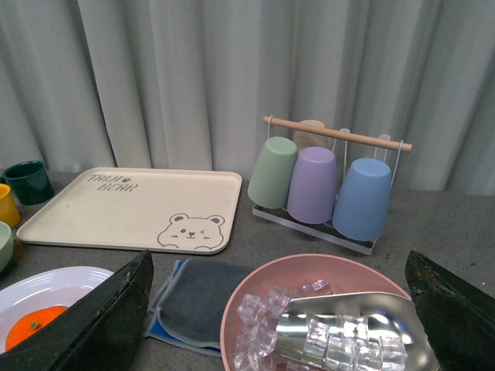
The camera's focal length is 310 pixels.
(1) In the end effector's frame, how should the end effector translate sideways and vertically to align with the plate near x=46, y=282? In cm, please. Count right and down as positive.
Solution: -28.9, 25.5
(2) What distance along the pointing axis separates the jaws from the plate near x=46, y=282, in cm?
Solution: 22.6
